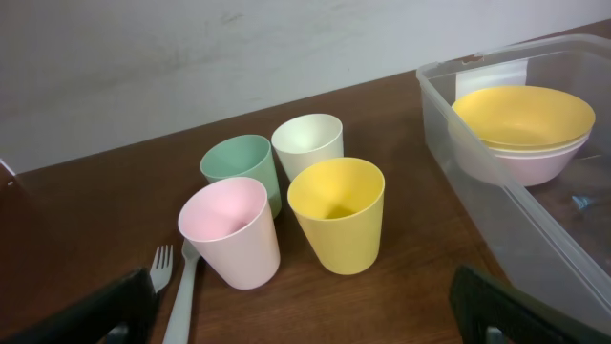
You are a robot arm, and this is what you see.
The z-distance from the camera to the pale green cup is 0.367 metres.
Measured from the fingertips, the container at [544, 223] is 0.155 metres away.
The lateral move that lines the hand up with the pale green cup is 0.078 metres left.
